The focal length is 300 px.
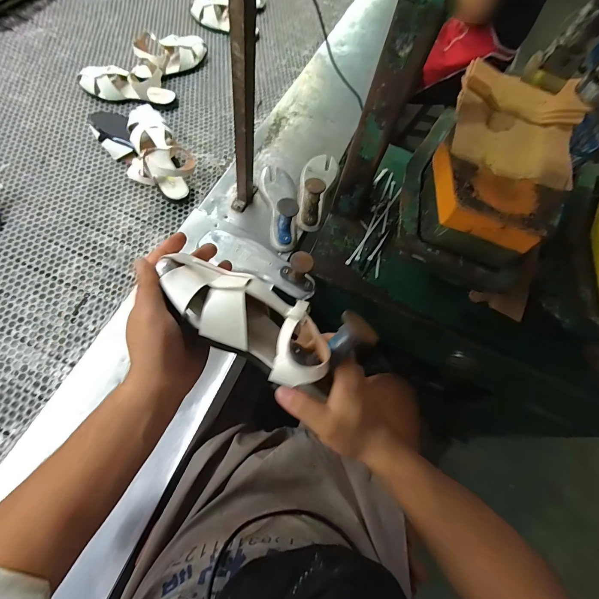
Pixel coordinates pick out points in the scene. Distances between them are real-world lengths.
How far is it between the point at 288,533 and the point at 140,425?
254 mm

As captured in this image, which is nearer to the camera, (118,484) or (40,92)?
(118,484)

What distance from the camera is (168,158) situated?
28.45 inches

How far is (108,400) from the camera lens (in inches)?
11.92

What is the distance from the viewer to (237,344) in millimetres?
317

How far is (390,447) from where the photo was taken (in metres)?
0.334

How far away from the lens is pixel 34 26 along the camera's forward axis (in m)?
0.966

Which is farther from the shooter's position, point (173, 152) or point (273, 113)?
point (273, 113)

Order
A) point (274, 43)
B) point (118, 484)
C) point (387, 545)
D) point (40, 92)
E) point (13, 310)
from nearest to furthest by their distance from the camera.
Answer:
point (118, 484), point (387, 545), point (13, 310), point (40, 92), point (274, 43)

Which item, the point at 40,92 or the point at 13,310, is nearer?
the point at 13,310

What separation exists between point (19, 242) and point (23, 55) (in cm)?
67.7

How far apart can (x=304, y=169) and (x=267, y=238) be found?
0.764ft

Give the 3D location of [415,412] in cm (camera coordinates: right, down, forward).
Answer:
(26.6, 25.9, 69.7)

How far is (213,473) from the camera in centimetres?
50.9

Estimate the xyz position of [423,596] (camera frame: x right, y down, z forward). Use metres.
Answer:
(0.200, 0.480, 0.490)

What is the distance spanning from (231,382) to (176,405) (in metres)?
0.258

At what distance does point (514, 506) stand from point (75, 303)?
1.608m

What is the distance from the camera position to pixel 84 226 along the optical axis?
2.244ft

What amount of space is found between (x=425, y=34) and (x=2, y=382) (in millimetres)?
860

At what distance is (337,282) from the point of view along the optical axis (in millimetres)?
679

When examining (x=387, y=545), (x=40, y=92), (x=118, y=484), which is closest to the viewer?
(x=118, y=484)

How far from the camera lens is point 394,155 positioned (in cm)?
82.8

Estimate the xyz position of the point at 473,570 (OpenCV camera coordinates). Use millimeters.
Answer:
(174, 271, 304)
